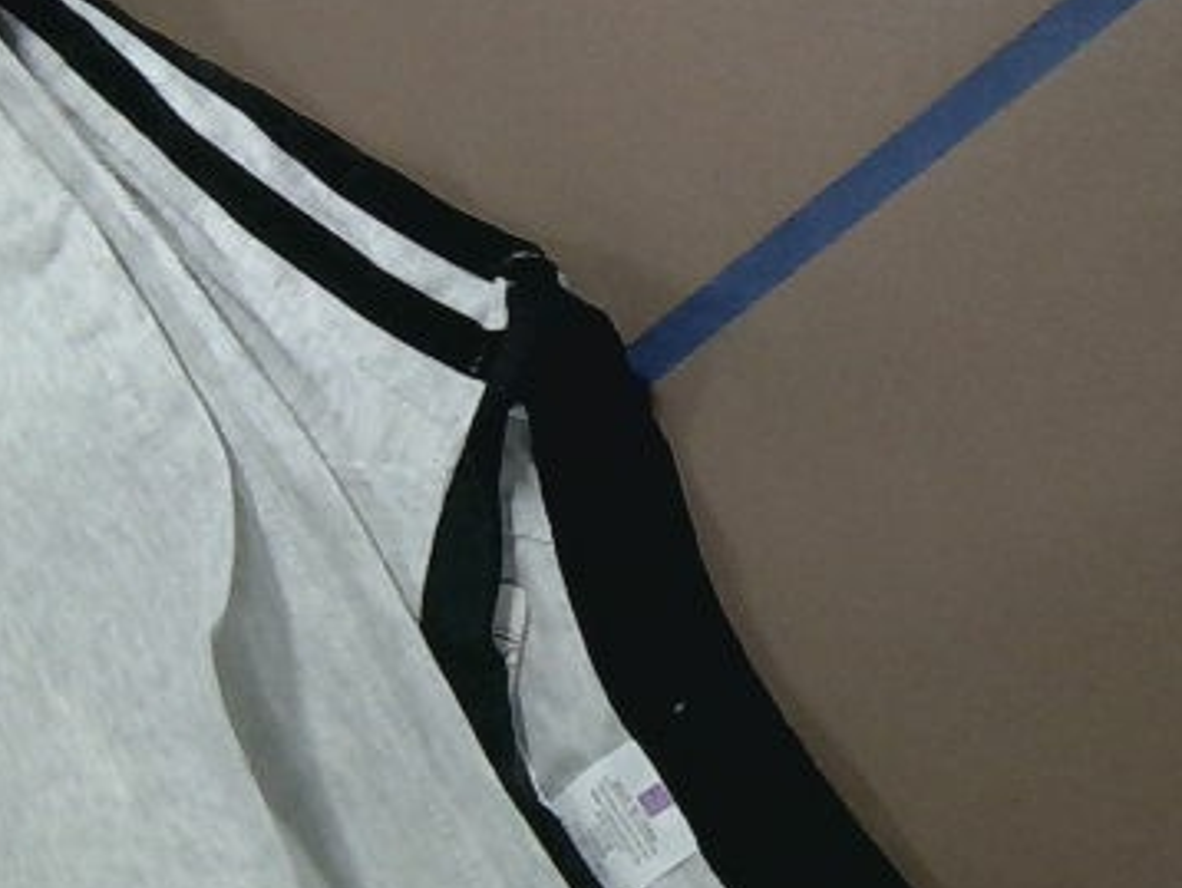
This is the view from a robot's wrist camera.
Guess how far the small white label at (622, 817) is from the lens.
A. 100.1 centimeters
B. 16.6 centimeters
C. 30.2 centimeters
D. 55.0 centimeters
C.
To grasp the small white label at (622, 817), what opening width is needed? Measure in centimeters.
2.1 centimeters.
